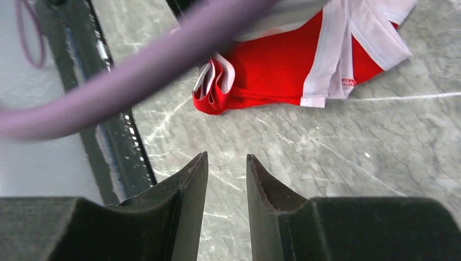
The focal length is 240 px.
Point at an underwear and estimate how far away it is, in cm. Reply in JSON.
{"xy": [301, 66], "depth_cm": 20.3}
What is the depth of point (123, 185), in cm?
35.3
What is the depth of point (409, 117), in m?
0.191
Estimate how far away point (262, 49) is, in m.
0.220
